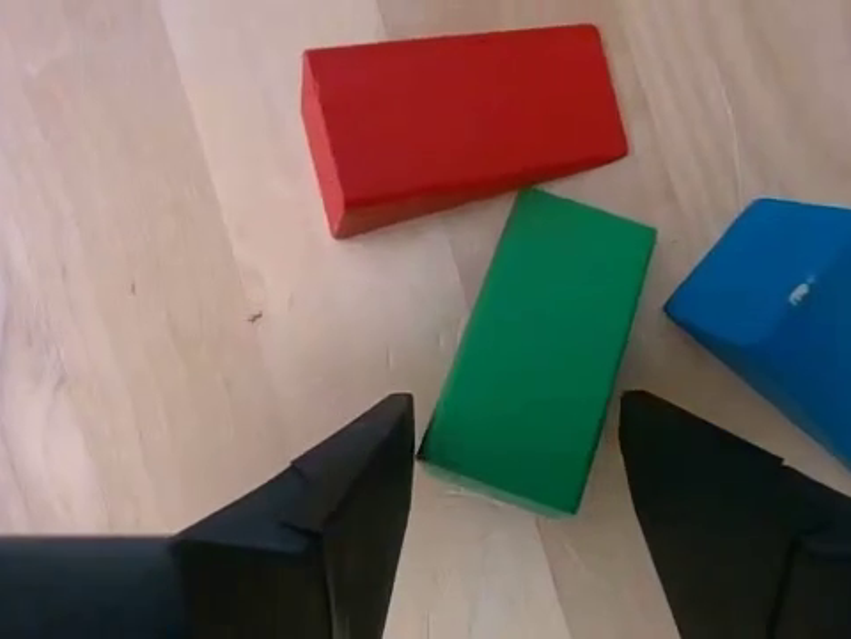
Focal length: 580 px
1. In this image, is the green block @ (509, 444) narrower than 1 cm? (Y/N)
N.
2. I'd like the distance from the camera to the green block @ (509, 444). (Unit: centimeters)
10.4 cm.
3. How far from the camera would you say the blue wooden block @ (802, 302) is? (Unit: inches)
3.7 in.
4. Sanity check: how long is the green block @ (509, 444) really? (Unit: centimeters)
5.9 cm.
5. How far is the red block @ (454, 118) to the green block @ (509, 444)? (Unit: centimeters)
6.1 cm.
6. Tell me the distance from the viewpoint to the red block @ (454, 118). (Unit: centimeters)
10.6 cm.
